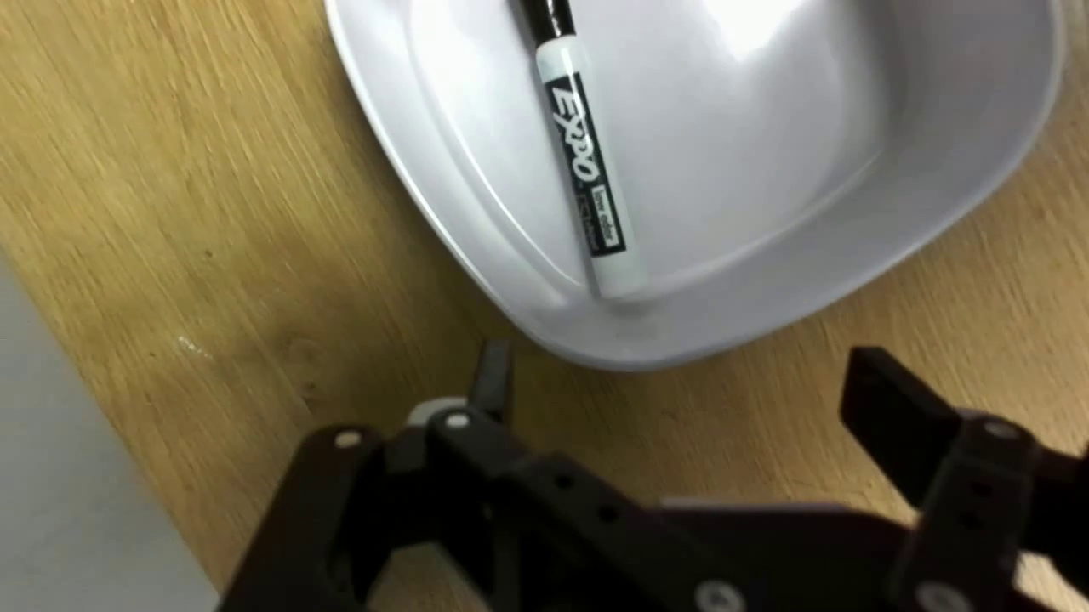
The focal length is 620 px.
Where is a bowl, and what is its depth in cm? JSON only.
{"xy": [766, 144], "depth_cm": 23.2}
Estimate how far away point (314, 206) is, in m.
0.247
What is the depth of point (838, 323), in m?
0.244
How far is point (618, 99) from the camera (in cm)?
23.2
